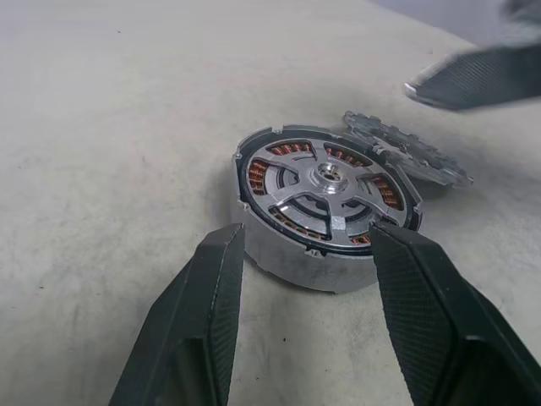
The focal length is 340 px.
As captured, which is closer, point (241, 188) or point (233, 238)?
point (233, 238)

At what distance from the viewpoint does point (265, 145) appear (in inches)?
7.09

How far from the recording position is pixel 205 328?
61 mm

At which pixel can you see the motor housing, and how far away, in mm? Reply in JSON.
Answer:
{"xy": [325, 221], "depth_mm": 149}

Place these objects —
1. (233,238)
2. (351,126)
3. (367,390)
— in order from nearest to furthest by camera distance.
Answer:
(233,238) < (367,390) < (351,126)

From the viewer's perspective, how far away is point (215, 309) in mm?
65

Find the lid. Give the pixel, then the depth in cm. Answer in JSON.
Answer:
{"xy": [406, 148], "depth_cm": 21.4}

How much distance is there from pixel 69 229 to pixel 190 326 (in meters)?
0.117

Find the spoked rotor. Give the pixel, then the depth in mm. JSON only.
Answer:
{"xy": [332, 181], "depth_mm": 160}

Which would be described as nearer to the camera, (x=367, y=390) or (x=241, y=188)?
(x=367, y=390)

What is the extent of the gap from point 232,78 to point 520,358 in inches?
10.82

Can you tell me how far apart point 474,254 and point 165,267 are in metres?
0.173

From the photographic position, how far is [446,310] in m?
0.062

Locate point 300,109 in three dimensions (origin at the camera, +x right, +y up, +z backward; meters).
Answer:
(0.024, 0.079, -0.272)

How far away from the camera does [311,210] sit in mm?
151

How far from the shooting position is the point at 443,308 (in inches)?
2.44

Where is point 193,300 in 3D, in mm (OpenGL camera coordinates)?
(-15, -19, -66)

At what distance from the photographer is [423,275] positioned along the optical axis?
2.70 inches

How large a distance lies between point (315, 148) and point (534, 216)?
18.0 cm

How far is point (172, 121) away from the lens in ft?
0.729
